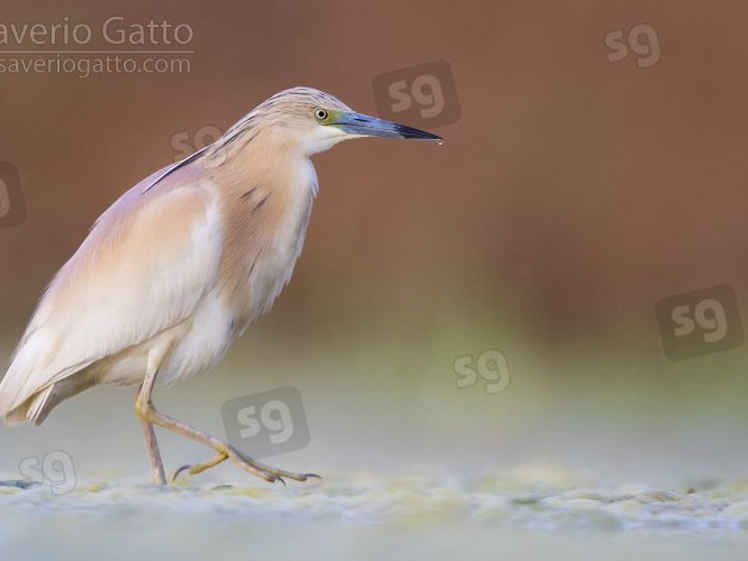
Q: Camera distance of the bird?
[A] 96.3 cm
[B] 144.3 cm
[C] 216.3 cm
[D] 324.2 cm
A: [A] 96.3 cm
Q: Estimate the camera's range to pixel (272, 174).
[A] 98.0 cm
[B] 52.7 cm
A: [A] 98.0 cm
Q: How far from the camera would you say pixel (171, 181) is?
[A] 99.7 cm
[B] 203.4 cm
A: [A] 99.7 cm
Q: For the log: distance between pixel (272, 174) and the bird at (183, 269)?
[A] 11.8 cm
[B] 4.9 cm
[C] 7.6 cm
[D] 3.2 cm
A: [C] 7.6 cm
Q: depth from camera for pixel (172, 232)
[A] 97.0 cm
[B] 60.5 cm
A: [A] 97.0 cm
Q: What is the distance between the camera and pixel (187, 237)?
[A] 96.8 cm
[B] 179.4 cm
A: [A] 96.8 cm
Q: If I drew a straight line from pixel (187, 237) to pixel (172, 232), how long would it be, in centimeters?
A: 0.9 cm
